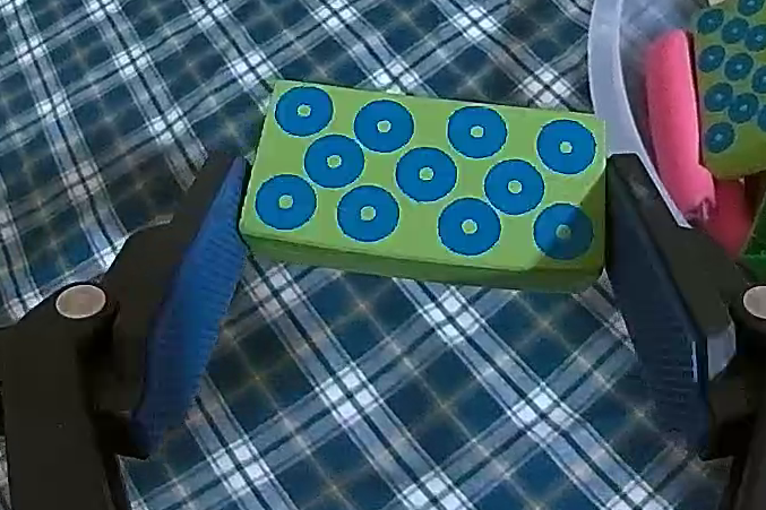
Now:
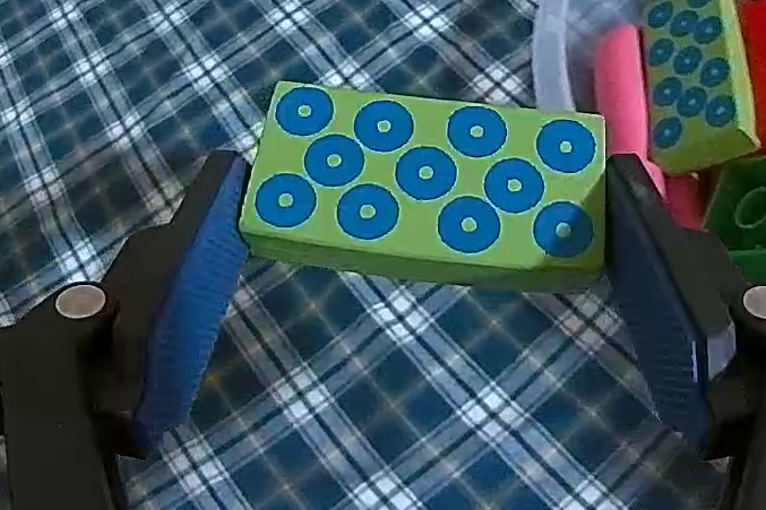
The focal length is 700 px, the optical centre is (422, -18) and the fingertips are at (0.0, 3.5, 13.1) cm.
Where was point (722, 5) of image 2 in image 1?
out of view
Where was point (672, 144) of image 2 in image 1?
[724, 149]
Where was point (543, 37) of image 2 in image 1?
[597, 41]
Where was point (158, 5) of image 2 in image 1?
out of view
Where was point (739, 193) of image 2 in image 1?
out of view
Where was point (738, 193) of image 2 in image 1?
out of view
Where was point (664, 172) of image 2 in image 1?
[715, 176]
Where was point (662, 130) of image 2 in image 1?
[714, 135]
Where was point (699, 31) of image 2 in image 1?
[750, 38]
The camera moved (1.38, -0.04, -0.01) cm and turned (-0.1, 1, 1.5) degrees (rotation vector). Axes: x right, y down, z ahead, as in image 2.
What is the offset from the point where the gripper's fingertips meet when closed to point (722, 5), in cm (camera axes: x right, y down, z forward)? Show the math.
Match in image 1: out of view, so can't triangulate
Estimated depth ≈ 20.2 cm
Right of the camera ≈ 9.3 cm
Down from the camera ≈ 0.7 cm
From the fingertips = (right, down, depth) − fingertips = (9.3, 0.7, 20.2) − (0.0, 3.5, 13.1) = (9.3, -2.8, 7.1) cm
Would closing now pinch that exact spot? no
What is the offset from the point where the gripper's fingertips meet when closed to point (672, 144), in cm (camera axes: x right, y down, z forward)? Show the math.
Match in image 1: (724, 149)
Lens distortion: too large to triangulate
Estimated depth ≈ 18.3 cm
Right of the camera ≈ 7.0 cm
Down from the camera ≈ 4.5 cm
From the fingertips = (right, down, depth) − fingertips = (7.0, 4.5, 18.3) − (0.0, 3.5, 13.1) = (7.0, 1.0, 5.2) cm
Would closing now pinch that exact spot? no
